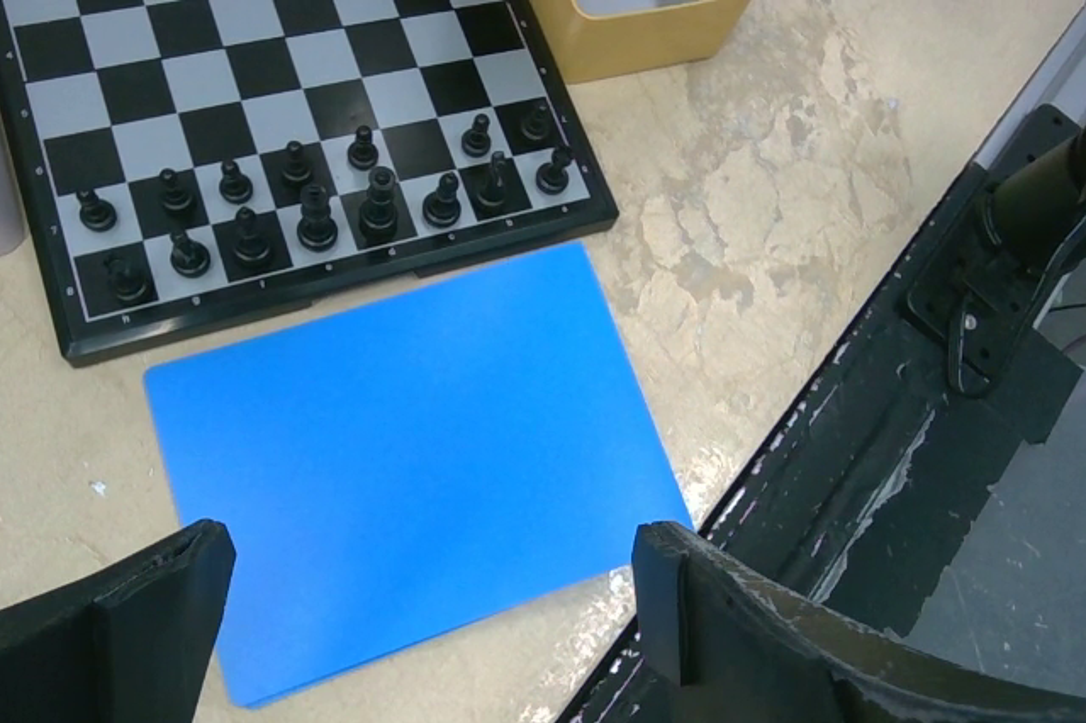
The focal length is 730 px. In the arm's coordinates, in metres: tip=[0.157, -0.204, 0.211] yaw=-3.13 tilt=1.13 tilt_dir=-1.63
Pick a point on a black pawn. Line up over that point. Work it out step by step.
Black pawn: pixel (95, 211)
Where the gripper would land: (396, 591)
Offset right in the image ~ -0.146 m
Offset up in the image ~ 0.167 m
Image right, in the arm's axes = (cos(yaw), sin(yaw)) = (cos(-3.13), sin(-3.13)) = (-1.000, -0.012)
Image up, in the arm's axes = (-sin(yaw), cos(yaw)) = (0.012, -1.000)
Move = offset right * image right + offset up * image up = -0.146 * (-1.000, -0.012) + 0.167 * (0.012, -1.000) = (0.148, -0.165) m
Goal = tip + move = (0.157, -0.204) + (0.148, -0.165) = (0.305, -0.369) m
Distance to move = sqrt(0.148**2 + (-0.165)**2) = 0.222 m
Already lined up (within 0.02 m)? 0.222 >= 0.02, so no
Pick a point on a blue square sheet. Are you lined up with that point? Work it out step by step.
Blue square sheet: pixel (416, 448)
Where the gripper would land: (396, 591)
Offset right in the image ~ 0.007 m
Offset up in the image ~ 0.066 m
Image right, in the arm's axes = (cos(yaw), sin(yaw)) = (cos(-3.13), sin(-3.13)) = (-1.000, -0.012)
Image up, in the arm's axes = (-sin(yaw), cos(yaw)) = (0.012, -1.000)
Move = offset right * image right + offset up * image up = 0.007 * (-1.000, -0.012) + 0.066 * (0.012, -1.000) = (-0.006, -0.066) m
Goal = tip + move = (0.157, -0.204) + (-0.006, -0.066) = (0.151, -0.270) m
Distance to move = sqrt((-0.006)**2 + (-0.066)**2) = 0.066 m
Lined up (within 0.02 m)? 0.066 >= 0.02, so no
